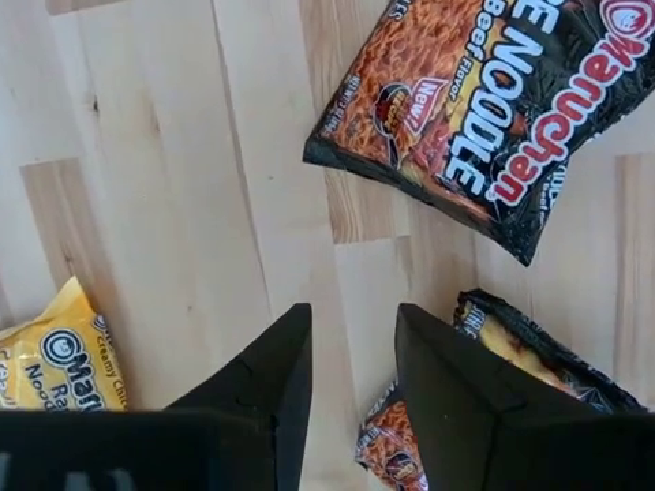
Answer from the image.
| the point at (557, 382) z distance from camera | 9.1 in |
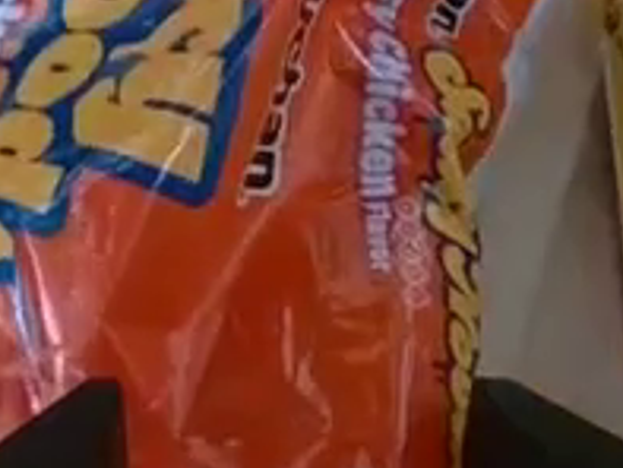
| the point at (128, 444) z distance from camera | 3.9 in |
